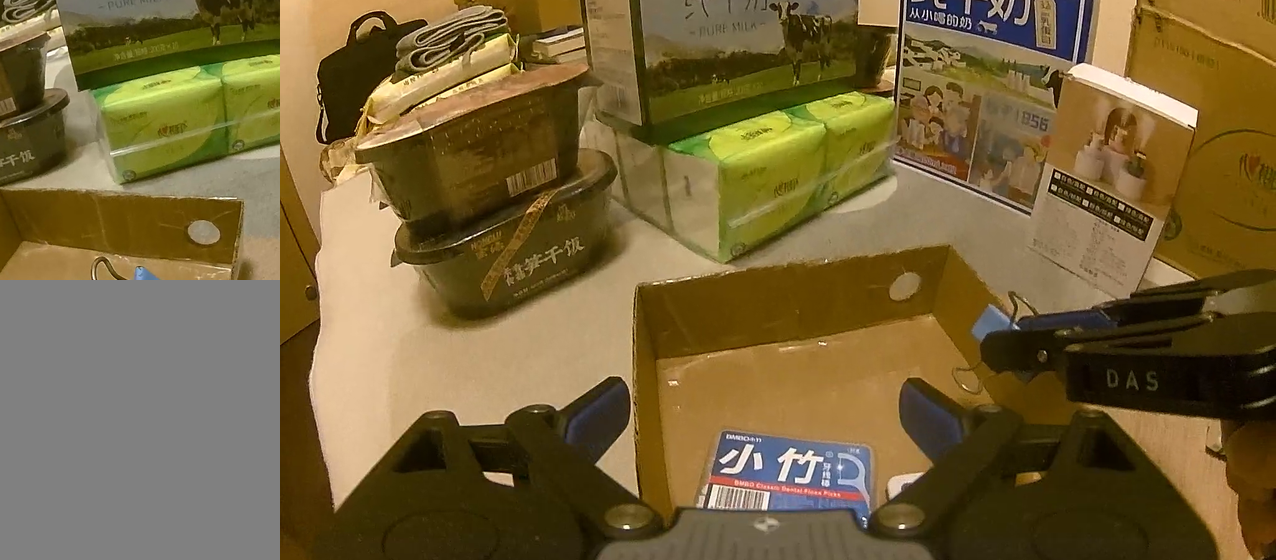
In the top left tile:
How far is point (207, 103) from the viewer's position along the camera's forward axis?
380mm

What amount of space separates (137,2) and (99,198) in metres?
0.227

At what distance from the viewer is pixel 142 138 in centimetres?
37.6

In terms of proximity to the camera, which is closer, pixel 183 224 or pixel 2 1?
pixel 183 224

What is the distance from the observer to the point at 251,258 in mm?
271

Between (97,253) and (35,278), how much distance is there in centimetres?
5.9

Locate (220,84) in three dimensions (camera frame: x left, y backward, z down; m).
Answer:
(-0.085, -0.379, -0.061)

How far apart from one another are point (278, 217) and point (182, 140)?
0.132m

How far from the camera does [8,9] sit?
99.2cm

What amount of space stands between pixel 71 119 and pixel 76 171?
0.092 metres

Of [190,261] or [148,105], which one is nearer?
[190,261]

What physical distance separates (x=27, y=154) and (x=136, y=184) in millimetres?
149

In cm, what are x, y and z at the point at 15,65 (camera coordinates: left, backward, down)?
(14.7, -41.1, -9.3)

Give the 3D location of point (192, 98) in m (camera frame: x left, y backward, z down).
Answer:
(-0.054, -0.374, -0.044)

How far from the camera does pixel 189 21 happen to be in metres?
0.404

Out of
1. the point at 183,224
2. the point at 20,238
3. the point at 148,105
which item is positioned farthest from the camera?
the point at 148,105

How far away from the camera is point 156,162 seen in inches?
15.44

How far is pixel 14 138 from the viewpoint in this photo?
423 mm

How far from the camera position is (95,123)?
410mm

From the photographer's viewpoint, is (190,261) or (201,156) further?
(201,156)

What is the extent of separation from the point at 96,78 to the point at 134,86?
0.156ft

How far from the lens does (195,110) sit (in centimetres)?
37.9

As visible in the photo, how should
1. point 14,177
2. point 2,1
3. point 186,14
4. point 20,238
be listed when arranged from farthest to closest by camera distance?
point 2,1 → point 14,177 → point 186,14 → point 20,238
